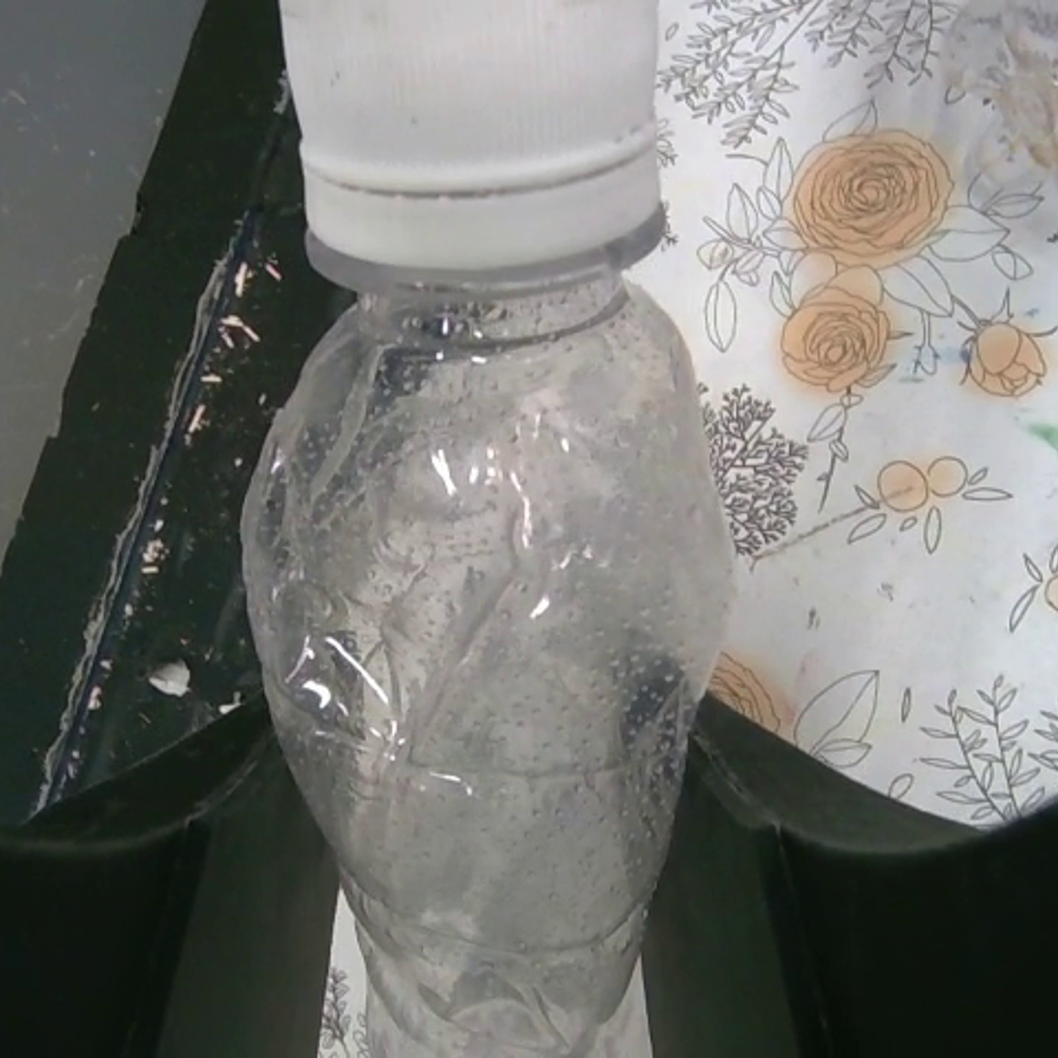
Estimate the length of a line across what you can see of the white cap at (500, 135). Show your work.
Actual size ≈ 2.9 cm
Endpoints: (303, 135), (655, 135)
Apparent size = 655 - 303 = 352 px
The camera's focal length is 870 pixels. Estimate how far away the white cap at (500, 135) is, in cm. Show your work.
Distance = focal length · actual size / apparent size = 870 · 2.9 / 352 = 7.2 cm
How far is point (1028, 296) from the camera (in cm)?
20.9
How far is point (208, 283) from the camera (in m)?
0.305
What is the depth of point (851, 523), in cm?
21.3
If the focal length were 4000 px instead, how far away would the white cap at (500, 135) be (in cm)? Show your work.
Distance = focal length · actual size / apparent size = 4000 · 2.9 / 352 = 33.0 cm
